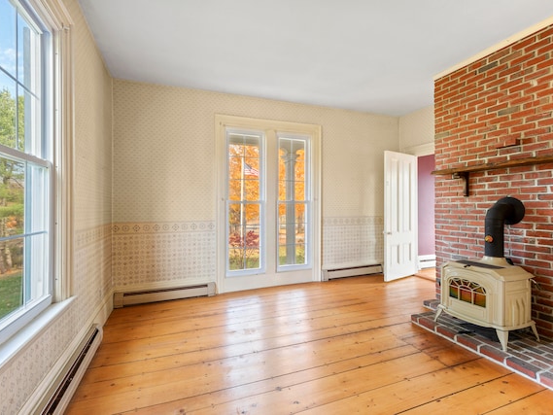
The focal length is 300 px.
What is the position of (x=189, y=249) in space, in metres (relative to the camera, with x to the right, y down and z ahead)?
(-1.18, 0.56, 3.99)

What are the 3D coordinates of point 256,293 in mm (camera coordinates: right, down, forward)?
(-283, 1194, 4126)

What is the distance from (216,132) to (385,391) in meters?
3.47

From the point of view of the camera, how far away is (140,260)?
3.76 meters

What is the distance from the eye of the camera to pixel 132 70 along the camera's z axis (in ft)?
11.3

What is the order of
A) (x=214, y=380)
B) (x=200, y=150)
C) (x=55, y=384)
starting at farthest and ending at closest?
(x=200, y=150), (x=214, y=380), (x=55, y=384)

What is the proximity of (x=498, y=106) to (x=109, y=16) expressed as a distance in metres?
3.65

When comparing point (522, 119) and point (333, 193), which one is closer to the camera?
point (522, 119)

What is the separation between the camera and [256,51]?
3031 millimetres

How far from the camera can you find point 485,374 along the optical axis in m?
2.12

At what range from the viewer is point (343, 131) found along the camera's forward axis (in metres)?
4.89

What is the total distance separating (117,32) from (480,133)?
3694 mm

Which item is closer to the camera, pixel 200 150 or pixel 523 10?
pixel 523 10

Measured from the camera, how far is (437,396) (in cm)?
189

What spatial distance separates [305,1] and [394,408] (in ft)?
9.48

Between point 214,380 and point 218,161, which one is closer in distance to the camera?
point 214,380

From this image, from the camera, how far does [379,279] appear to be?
4.78m

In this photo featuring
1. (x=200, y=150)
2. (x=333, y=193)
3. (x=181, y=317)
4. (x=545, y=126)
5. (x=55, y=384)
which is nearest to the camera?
(x=55, y=384)

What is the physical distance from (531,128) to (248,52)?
109 inches

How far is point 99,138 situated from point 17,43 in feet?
4.79

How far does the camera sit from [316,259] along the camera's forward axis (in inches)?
184

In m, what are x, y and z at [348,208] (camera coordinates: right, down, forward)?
(1.21, 0.02, 4.93)

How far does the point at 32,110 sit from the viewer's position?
1.79 metres
